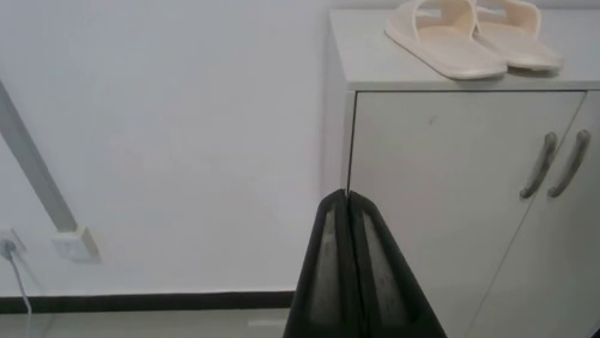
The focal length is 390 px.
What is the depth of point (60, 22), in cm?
51.9
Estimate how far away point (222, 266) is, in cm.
83.8
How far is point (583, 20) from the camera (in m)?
0.487
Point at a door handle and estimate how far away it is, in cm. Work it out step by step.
Position in the image: (540, 168)
Edges: (526, 198), (555, 134)
Size in the image = √((555 − 526)² + (198 − 134)²) = 70 px
True size ≈ 7.6 cm
Depth = focal length × true size / size in the image = 390 × 7.6 / 70 = 42.3 cm
